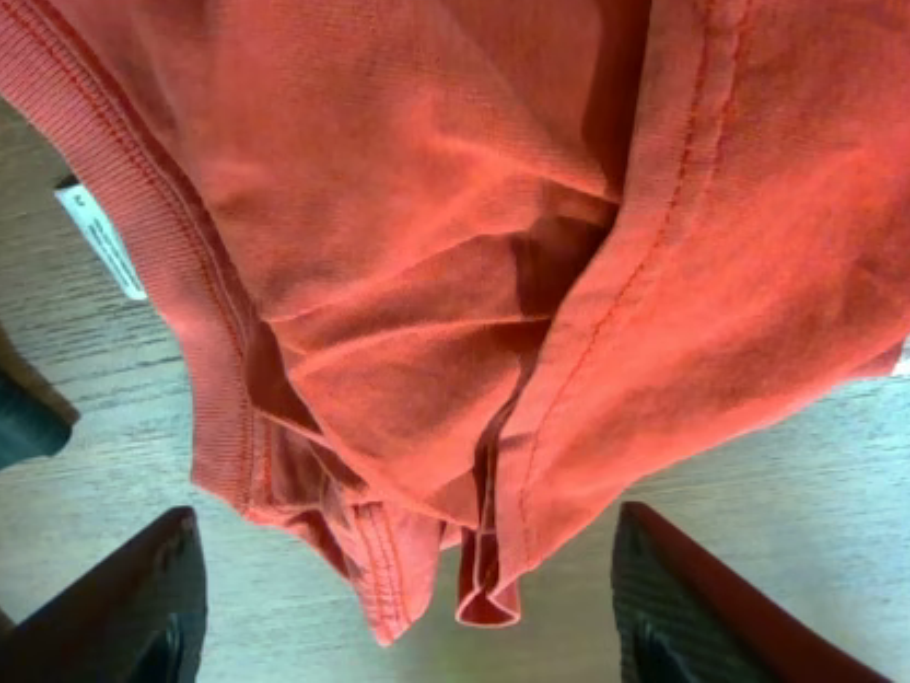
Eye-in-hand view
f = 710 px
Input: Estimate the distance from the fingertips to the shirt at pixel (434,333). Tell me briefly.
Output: Estimated at 5.9 centimetres.
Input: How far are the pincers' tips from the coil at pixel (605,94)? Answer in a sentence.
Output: I don't see a coil.
